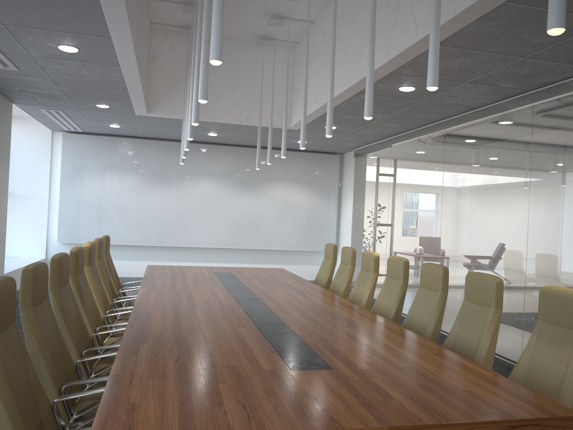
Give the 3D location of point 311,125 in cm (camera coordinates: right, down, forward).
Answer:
(46, -165, 909)

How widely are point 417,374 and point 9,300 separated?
2.33m

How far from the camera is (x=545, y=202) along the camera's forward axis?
5877 mm

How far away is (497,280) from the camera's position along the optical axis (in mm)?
3997

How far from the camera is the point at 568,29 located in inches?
166

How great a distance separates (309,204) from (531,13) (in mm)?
8831

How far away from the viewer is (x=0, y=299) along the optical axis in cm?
249

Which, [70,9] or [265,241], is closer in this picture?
[70,9]

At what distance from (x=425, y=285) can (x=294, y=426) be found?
3.18m

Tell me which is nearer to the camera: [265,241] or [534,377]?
[534,377]

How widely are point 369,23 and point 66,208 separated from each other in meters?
8.30

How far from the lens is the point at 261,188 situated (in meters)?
12.3

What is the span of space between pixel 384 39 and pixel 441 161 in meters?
3.35

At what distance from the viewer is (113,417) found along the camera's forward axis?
215cm

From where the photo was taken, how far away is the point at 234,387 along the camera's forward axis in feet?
8.53

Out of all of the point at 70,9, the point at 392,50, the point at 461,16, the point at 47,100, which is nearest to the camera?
the point at 461,16

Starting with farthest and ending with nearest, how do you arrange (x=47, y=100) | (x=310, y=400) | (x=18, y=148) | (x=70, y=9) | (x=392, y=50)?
(x=18, y=148)
(x=47, y=100)
(x=392, y=50)
(x=70, y=9)
(x=310, y=400)

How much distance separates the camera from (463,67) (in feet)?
17.6

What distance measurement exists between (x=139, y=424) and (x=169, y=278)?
185 inches

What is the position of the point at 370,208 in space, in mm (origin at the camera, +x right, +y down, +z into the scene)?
(1844, -154, 10939)

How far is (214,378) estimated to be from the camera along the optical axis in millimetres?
2718

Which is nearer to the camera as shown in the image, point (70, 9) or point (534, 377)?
point (534, 377)

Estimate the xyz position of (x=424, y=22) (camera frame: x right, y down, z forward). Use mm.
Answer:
(1252, -1750, 4504)
